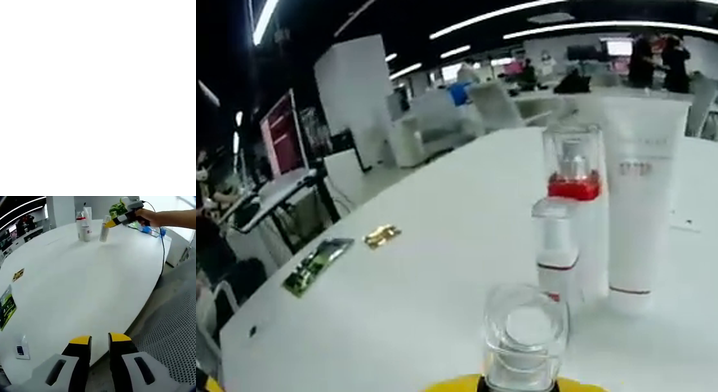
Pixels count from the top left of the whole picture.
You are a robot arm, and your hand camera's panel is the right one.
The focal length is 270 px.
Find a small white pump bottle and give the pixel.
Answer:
(553, 250)

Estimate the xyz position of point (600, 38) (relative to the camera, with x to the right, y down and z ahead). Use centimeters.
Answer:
(234.3, -306.4, 393.4)

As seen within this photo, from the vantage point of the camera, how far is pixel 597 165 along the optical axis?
0.168m

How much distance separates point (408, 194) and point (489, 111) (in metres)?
1.492

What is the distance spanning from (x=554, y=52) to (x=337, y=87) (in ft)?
12.859

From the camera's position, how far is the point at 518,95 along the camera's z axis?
2578 millimetres

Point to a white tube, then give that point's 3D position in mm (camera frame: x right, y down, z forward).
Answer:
(642, 201), at (121, -1, 151)

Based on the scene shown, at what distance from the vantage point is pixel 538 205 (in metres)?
0.173

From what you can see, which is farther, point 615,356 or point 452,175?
point 452,175

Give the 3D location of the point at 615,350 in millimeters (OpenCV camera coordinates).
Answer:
(128, 125, 170)

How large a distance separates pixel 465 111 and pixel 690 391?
2791mm

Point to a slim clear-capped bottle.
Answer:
(523, 342)

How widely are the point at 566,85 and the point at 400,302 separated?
2.531 meters

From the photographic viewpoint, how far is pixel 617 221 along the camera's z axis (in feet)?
0.551

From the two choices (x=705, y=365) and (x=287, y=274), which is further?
(x=287, y=274)

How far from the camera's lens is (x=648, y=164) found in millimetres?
142

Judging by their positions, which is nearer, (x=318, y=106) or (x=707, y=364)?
(x=707, y=364)

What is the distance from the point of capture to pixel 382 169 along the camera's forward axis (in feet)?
13.865

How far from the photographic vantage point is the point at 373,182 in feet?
12.154

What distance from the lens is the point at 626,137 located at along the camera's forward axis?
14.5 cm

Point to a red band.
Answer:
(574, 188)
